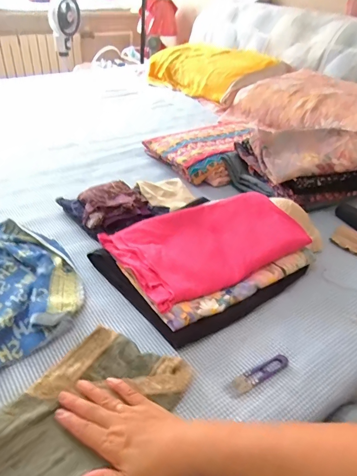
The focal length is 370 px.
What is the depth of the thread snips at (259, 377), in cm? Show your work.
Edges: (232, 390), (286, 357)
True size ≈ 8.6 cm
Size in the image = √((286 - 232)² + (390 - 357)²) = 63 px
Distance from the camera = focal length × true size / size in the image = 370 × 8.6 / 63 = 50.5 cm
